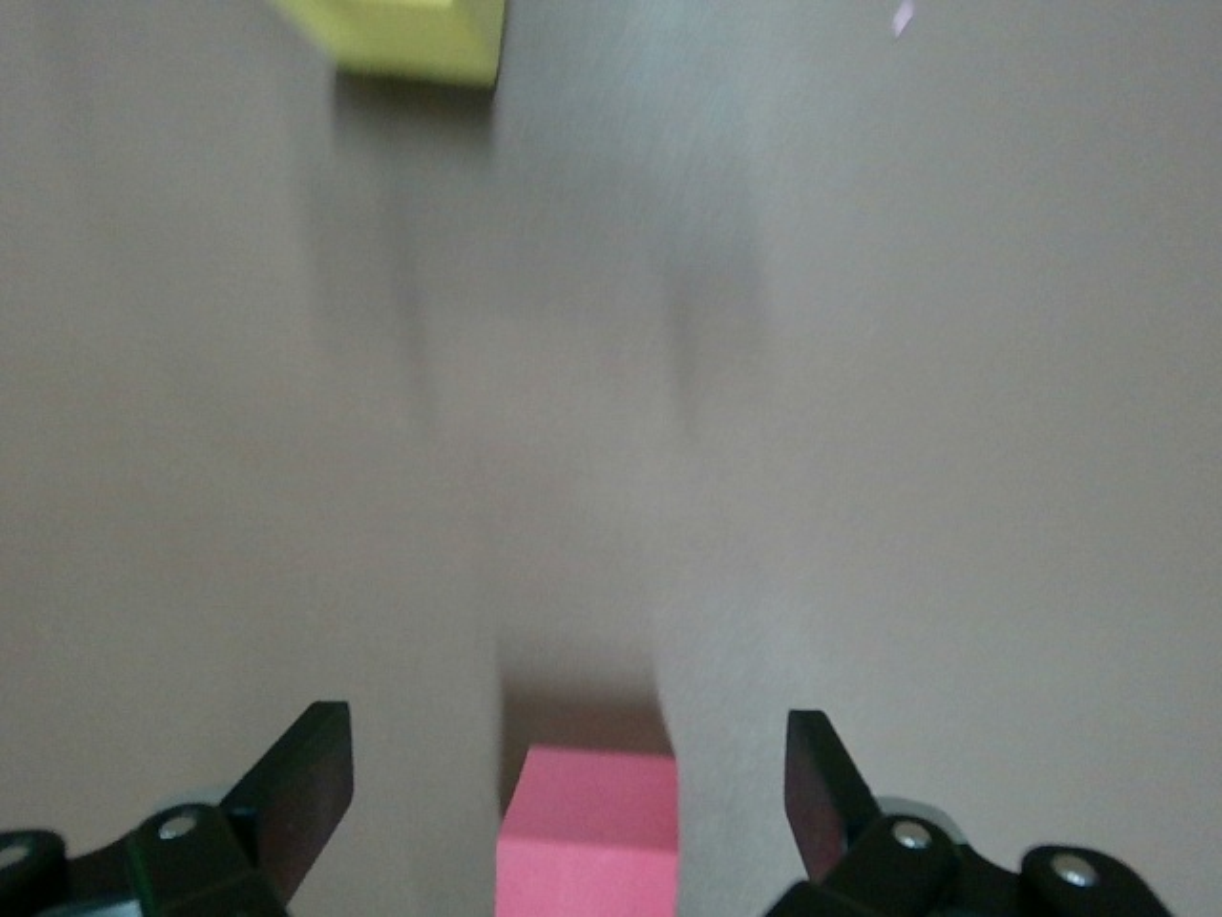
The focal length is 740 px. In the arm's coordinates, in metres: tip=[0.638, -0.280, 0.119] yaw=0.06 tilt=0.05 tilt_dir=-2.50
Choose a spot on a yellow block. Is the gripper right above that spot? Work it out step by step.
Yellow block: at (422, 39)
Spot straight below the gripper: (605, 589)
Gap right in the picture: about -0.052 m
Gap up in the picture: about 0.190 m
Picture right, in the arm's axes = (cos(yaw), sin(yaw)) = (cos(0.06), sin(0.06)) = (0.998, 0.060)
Picture up, in the arm's axes = (-sin(yaw), cos(yaw)) = (-0.060, 0.998)
Move = gap right * picture right + gap up * picture up = -0.052 * (0.998, 0.060) + 0.190 * (-0.060, 0.998) = (-0.063, 0.186) m
New position = tip + move = (0.638, -0.280) + (-0.063, 0.186) = (0.575, -0.094) m
Length of the move = sqrt((-0.063)^2 + 0.186^2) = 0.196 m
Lined up (within 0.02 m)? 0.196 >= 0.02, so no
